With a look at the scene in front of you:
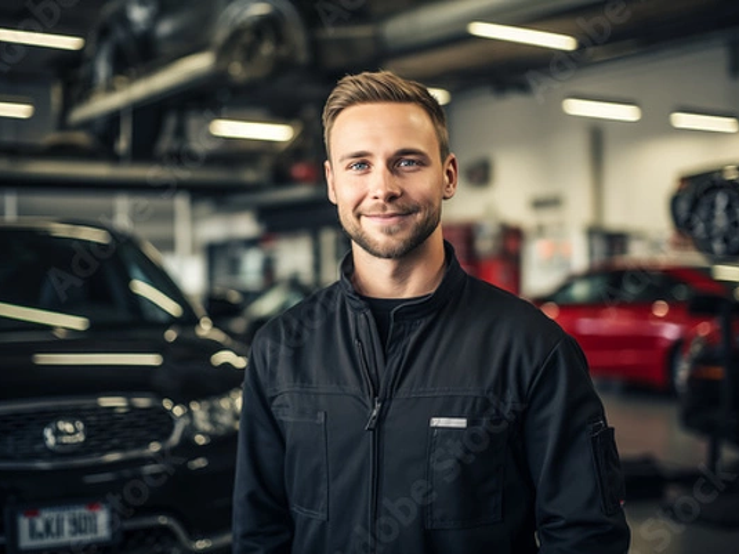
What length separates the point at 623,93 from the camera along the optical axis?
15767 mm

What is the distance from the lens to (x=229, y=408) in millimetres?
2943

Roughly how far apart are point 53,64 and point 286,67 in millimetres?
6997

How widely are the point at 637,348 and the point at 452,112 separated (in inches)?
475

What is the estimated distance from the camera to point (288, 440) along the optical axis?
1.64m

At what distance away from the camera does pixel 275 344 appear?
5.54ft

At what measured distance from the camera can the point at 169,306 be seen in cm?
367

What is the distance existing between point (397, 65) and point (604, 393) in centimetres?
408

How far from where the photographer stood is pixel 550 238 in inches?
664

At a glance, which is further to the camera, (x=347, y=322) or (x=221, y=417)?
(x=221, y=417)

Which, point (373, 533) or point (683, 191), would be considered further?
point (683, 191)

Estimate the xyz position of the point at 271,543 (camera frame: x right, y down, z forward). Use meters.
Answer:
(-0.18, 0.49, 1.66)

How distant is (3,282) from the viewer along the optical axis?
3.39 m

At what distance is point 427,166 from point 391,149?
0.07 metres

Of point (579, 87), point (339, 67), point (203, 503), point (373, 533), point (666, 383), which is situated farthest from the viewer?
point (579, 87)

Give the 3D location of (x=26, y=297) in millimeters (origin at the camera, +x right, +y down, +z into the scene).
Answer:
(-1291, 78, 3374)

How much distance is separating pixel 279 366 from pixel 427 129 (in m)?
0.51

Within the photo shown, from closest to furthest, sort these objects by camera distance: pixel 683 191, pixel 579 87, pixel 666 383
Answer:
pixel 683 191 → pixel 666 383 → pixel 579 87

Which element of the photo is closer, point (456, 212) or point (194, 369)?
point (194, 369)

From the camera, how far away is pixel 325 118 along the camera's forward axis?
1689 mm

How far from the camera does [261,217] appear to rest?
13147 millimetres

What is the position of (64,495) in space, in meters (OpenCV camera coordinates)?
(-0.88, 0.63, 2.58)

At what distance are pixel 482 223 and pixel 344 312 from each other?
14.8 metres
